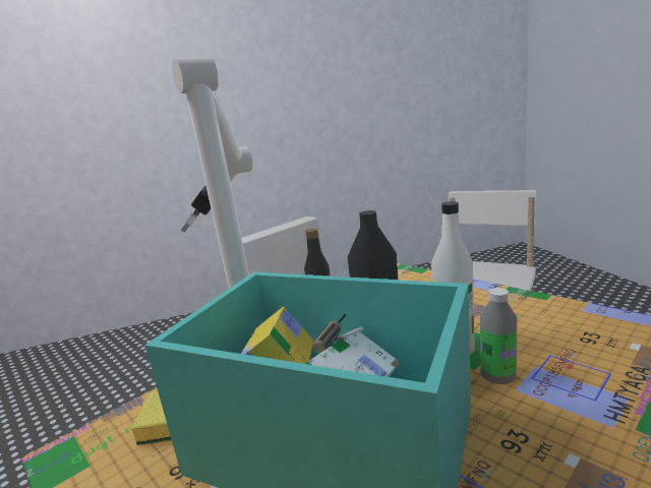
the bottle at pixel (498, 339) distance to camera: 70 cm.
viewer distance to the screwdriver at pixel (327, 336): 61 cm.
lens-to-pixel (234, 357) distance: 50 cm.
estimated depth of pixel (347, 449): 46 cm.
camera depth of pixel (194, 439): 57 cm.
